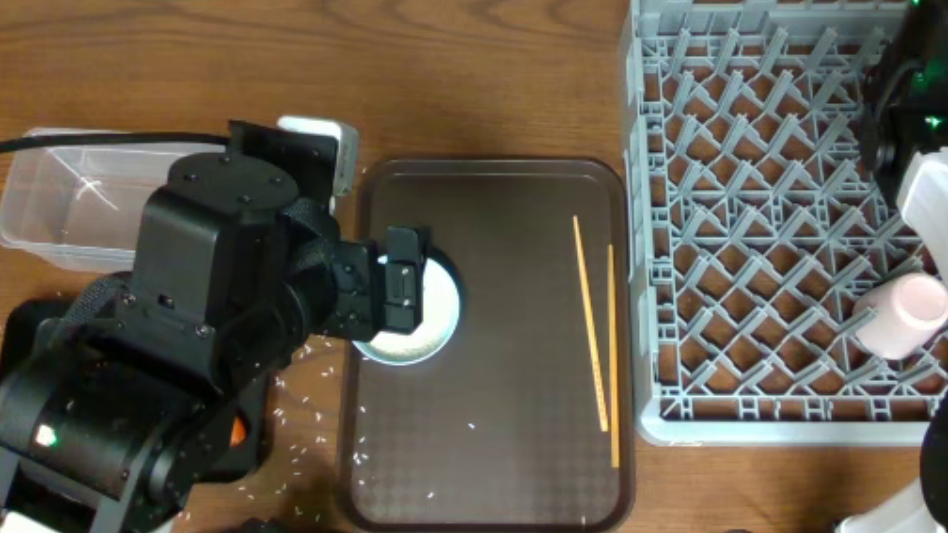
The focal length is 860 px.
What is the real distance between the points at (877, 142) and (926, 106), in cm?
5.7
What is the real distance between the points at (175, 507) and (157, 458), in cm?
5.0
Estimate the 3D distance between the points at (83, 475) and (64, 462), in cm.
1.0
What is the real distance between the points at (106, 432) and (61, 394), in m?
0.026
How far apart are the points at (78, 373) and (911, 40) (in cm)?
59.2
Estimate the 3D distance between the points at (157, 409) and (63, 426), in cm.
3.7
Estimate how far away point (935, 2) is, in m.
0.607
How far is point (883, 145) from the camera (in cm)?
62.6
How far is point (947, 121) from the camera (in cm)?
62.4
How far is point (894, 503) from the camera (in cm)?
60.0
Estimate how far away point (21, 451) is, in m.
0.351
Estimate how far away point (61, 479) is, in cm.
34.8
